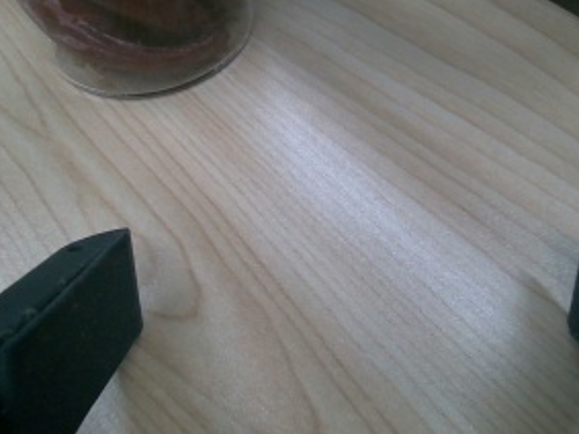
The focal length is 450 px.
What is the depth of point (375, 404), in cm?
8.8
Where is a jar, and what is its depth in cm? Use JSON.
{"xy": [146, 23], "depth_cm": 11.0}
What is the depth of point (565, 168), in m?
0.11
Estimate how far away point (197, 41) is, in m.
0.12
